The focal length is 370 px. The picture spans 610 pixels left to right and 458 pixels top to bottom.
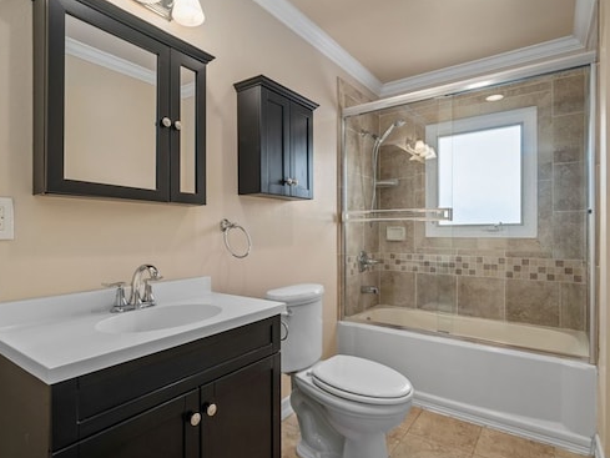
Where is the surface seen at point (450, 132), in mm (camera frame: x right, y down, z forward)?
(1064, -699, 2693)

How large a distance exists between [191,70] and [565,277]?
8.43ft

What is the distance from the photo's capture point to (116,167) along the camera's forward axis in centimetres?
130

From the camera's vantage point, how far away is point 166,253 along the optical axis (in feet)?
4.97

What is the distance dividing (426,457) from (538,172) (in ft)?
6.42

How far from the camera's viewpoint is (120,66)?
4.35 ft

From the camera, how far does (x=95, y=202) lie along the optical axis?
1295 mm

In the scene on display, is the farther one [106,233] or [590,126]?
[590,126]

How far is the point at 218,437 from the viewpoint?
3.67ft

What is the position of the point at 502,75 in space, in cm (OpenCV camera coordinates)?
(117, -91, 220)

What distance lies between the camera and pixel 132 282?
131 cm

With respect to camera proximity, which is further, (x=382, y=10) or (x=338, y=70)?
(x=338, y=70)

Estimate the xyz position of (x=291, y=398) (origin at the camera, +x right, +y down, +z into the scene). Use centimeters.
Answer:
(-7, 88, 188)

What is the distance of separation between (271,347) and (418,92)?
2.02m

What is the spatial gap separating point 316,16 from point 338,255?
1.57 metres

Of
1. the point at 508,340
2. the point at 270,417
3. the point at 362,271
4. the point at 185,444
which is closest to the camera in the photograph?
the point at 185,444

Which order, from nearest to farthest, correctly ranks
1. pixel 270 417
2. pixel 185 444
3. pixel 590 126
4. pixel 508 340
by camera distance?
1. pixel 185 444
2. pixel 270 417
3. pixel 590 126
4. pixel 508 340

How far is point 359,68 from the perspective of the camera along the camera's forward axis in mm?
2935

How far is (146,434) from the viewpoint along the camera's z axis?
0.94 meters

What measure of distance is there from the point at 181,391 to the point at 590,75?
8.18ft

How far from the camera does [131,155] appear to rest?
1.34 metres

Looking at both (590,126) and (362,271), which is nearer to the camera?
(590,126)

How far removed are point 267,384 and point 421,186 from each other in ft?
6.57
